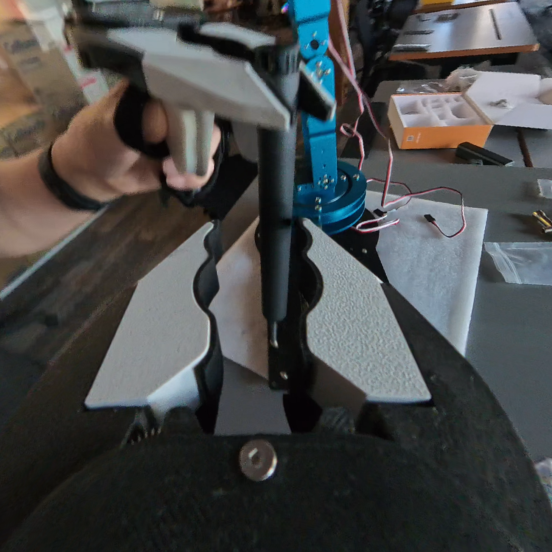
Determine whether the surface at (x=133, y=428) is positioned farther from the camera than the white foam sheet at (x=430, y=257). Yes or no?

no

Would the surface at (x=512, y=186) be farther from the viewpoint than the orange box at (x=438, y=120)? Yes or no?

no

Estimate the true distance between the white foam sheet at (x=430, y=257) and the orange box at (x=438, y=120). No need to be exact. Tell me briefly.

About 1.1 m apart.

How far off is the surface at (x=423, y=73) from whoever took this picture? No need to be exact. Tell me briefly.

Its depth is about 2.0 m.

The surface at (x=457, y=49) is how far from the camera? No need to be exact. Tell me briefly.

1.7 m.

